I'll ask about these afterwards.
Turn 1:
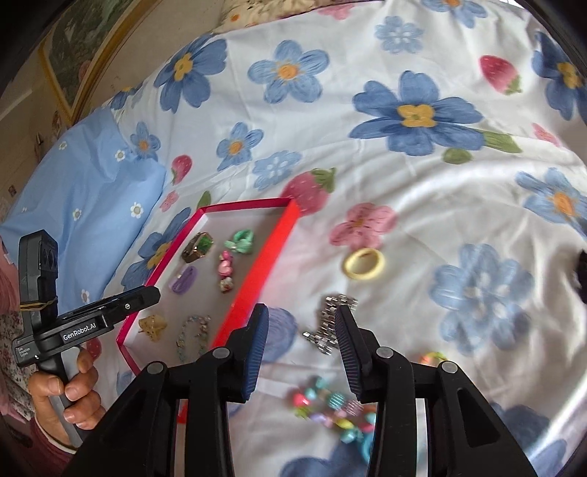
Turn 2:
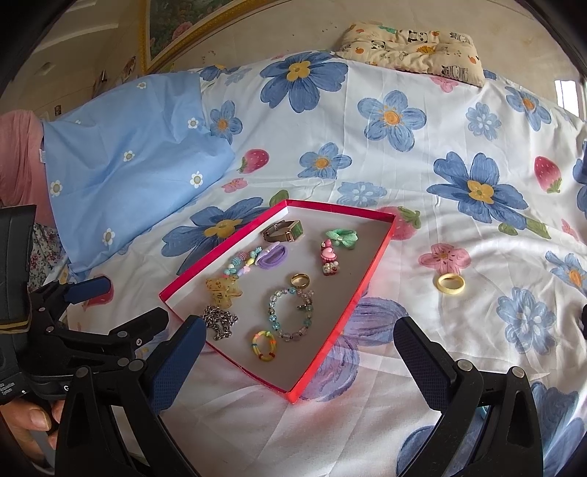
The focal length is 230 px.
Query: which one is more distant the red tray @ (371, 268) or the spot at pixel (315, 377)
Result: Probably the red tray @ (371, 268).
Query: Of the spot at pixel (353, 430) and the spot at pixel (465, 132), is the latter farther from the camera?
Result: Yep
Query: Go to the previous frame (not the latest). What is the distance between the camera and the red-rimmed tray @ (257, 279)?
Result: The depth is 22.4cm.
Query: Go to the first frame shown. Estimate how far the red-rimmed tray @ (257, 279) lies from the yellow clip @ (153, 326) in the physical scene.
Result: My estimate is 17.2cm.
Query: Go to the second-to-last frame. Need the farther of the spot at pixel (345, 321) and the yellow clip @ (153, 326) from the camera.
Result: Farther: the yellow clip @ (153, 326)
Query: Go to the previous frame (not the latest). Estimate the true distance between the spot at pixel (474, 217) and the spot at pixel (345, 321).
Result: approx 19.5cm
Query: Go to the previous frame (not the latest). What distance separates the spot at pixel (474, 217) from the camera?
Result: That's 18.1cm.
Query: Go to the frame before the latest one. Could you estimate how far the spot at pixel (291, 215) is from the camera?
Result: It's about 26.6cm away.
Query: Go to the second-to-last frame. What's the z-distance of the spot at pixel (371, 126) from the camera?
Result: 37.0cm, roughly.
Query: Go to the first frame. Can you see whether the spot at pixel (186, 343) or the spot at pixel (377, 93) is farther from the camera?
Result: The spot at pixel (377, 93), it's more distant.
